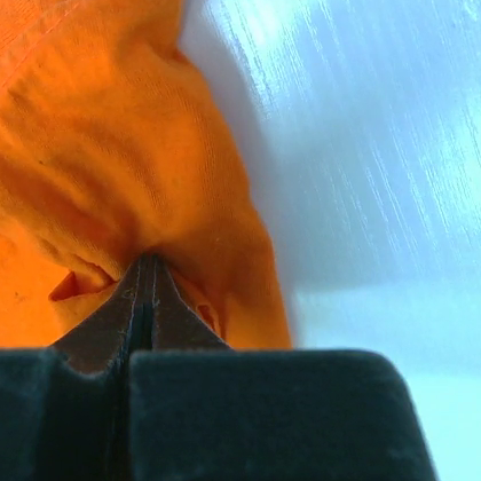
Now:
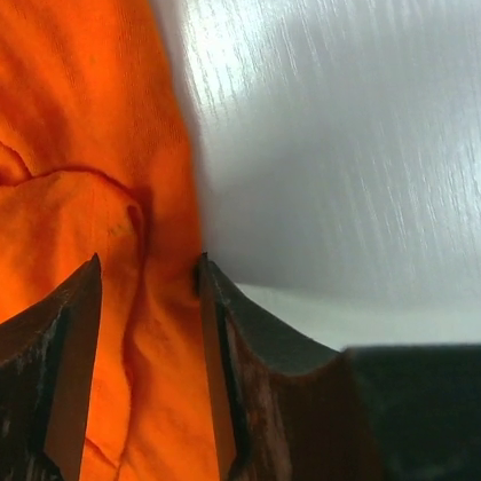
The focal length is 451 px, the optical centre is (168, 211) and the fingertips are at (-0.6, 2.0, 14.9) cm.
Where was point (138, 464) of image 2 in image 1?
out of view
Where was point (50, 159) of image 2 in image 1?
[131, 263]
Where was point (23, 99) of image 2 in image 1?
[104, 218]
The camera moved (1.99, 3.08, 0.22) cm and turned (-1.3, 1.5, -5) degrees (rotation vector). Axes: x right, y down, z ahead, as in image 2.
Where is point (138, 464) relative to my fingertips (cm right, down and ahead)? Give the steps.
Match in image 1: out of view, so can't triangulate
Depth by eye ~ 20.6 cm
Right of the camera = (x - centre x) * depth / focal length = (138 - 168) * 20.6 / 451 = -1.4 cm
Down from the camera = (y - centre y) * depth / focal length = (464 - 211) * 20.6 / 451 = 11.6 cm
From the fingertips = (right, down, depth) - fingertips = (-1.4, 11.6, 20.6) - (-0.6, 2.0, 14.9) = (-0.8, 9.6, 5.7) cm
Would closing now pinch that exact spot? no
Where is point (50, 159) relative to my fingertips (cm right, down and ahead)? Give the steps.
Match in image 1: (131, 263)
Lens distortion: small
With the camera's turn undone = (131, 263) rotated by (1.3, -1.5, 5) degrees = (115, 249)
Shift in y = 249 - 159 = 90 px
Pixels from centre = 249 - 211 = 38 px
Depth = (focal length * move down - pixels from centre * move ahead) / shift = (451 * 3.08 - 38 * 0.22) / 90 = (1389.08 - 8.36) / 90 = 1380.72 / 90 = 15.3 cm
Right of the camera = (x - centre x) * depth / focal length = (50 - 168) * 15.3 / 451 = -4.0 cm
Down from the camera = (y - centre y) * depth / focal length = (159 - 211) * 15.3 / 451 = -1.8 cm
From the fingertips = (right, down, depth) - fingertips = (-4.0, -1.8, 15.3) - (-0.6, 2.0, 14.9) = (-3.4, -3.8, 0.4) cm
Would closing now pinch that exact spot? no
